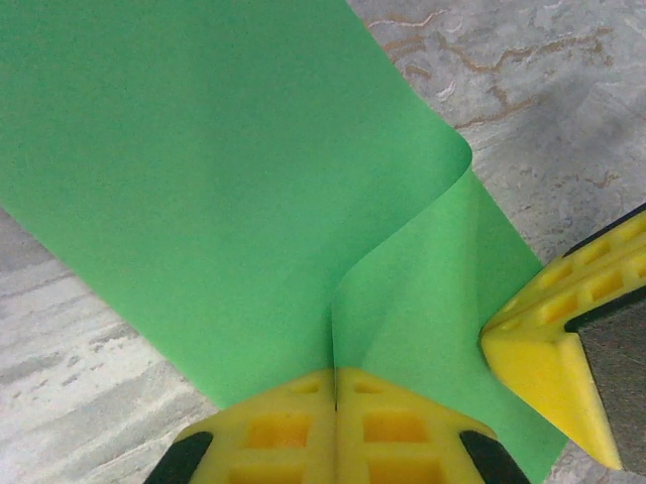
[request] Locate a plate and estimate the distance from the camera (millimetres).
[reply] I can't see the plate here.
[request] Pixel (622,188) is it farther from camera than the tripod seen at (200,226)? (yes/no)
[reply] This photo doesn't show any tripod.
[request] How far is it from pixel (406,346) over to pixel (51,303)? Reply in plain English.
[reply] Straight line: 88 mm.
